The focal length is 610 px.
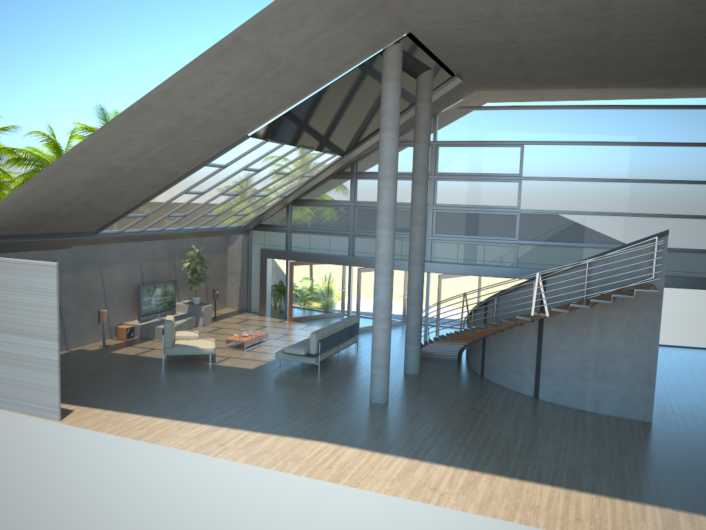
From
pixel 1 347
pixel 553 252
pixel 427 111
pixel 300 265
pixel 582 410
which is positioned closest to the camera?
pixel 1 347

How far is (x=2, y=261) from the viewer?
10.8 meters

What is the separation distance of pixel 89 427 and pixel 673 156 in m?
15.1

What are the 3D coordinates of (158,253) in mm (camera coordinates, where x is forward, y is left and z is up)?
(18324, 5837, 341)

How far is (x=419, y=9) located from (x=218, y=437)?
25.5 feet

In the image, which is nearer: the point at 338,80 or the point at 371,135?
the point at 338,80

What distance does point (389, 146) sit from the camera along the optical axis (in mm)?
11609

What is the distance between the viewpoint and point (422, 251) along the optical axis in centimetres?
1401

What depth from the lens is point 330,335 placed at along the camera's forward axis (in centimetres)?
1475

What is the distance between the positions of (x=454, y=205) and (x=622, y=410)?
25.4ft

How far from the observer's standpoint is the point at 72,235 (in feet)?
45.1

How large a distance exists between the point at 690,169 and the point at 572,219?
10.4ft

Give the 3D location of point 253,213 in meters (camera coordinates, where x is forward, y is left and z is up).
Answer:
(19.29, 3.14, 1.62)

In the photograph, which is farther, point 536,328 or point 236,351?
point 236,351

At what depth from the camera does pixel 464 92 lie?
655 inches

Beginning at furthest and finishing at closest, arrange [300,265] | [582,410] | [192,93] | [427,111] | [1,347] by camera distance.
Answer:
1. [300,265]
2. [427,111]
3. [582,410]
4. [1,347]
5. [192,93]

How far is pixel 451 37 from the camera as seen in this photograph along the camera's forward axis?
11.6 m

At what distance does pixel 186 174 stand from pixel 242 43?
485cm

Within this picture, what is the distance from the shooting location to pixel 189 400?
11910 millimetres

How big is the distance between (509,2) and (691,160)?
9159 millimetres

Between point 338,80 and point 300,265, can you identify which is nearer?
point 338,80

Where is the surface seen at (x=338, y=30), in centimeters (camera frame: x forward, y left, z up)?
(1002, 23, 383)

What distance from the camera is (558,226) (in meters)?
16.8
